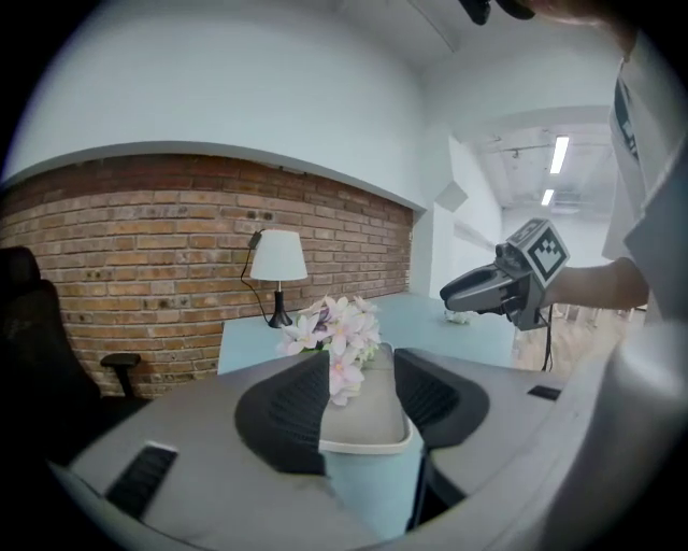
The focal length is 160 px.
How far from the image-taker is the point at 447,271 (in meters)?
1.270

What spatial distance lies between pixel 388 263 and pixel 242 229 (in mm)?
875

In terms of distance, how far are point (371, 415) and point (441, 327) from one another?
48.8cm

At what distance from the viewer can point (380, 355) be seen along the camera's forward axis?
0.424 m

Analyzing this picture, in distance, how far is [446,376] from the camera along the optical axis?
0.214 ft

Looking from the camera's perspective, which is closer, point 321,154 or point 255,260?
point 255,260

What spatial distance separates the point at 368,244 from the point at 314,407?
3.054 ft

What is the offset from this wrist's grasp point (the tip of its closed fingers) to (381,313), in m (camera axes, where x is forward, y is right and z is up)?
(0.657, 0.133, -0.148)

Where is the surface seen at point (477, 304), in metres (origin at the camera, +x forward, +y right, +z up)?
(0.182, 0.167, -0.042)

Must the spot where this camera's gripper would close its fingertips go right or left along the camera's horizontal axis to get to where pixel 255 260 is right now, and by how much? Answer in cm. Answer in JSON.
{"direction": "left", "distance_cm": 33.8}

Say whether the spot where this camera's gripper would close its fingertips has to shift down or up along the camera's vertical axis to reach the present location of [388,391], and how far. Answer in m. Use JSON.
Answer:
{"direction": "down", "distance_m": 0.200}

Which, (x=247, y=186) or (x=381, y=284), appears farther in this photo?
(x=381, y=284)

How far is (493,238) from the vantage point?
2.789 metres

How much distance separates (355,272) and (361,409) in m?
0.732

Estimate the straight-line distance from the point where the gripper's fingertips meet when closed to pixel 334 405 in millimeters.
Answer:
253

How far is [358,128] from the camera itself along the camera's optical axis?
673mm

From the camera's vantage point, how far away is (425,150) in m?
1.036

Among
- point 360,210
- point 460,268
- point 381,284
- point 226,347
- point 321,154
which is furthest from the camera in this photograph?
point 460,268

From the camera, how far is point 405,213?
1.155 m

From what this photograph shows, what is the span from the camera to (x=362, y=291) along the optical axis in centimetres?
98.4

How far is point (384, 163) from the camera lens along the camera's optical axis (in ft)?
2.641

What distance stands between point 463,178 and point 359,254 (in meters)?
1.094

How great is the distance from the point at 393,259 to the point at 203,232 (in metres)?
1.079

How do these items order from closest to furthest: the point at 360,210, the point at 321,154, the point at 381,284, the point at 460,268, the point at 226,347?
the point at 226,347 < the point at 321,154 < the point at 360,210 < the point at 381,284 < the point at 460,268

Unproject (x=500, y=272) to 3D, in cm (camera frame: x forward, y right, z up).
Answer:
(18.8, 21.6, -0.1)

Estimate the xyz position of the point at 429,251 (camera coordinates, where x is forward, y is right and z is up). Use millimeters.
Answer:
(1125, 570, 154)
